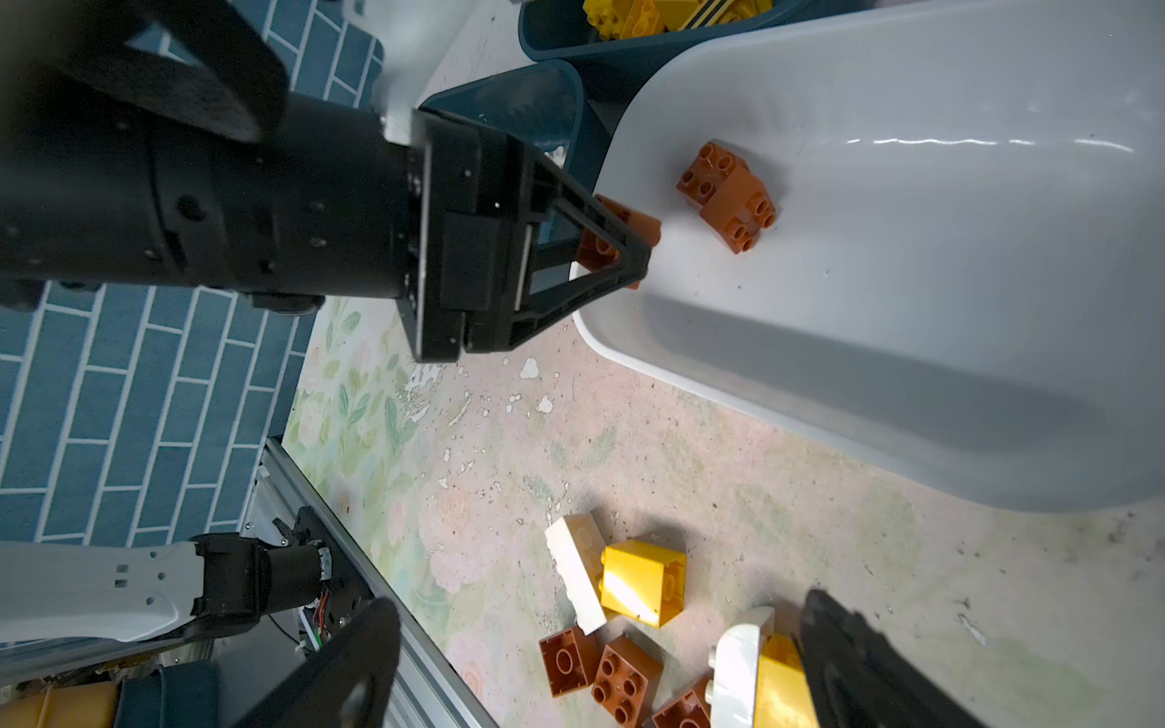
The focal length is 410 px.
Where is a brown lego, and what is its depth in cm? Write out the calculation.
Position in the image: (625, 686)
Edges: (597, 672), (654, 691)
Apparent size = sqrt((654 - 597)^2 + (691 - 672)^2) = 60 px
Physical size: about 3.4 cm
Distance = focal length * physical size / apparent size = 410 * 3.4 / 60 = 23.2 cm
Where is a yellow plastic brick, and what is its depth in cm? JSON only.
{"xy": [645, 569], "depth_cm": 23.0}
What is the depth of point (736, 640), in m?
0.198
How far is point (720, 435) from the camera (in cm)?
24.9
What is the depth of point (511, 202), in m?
0.121
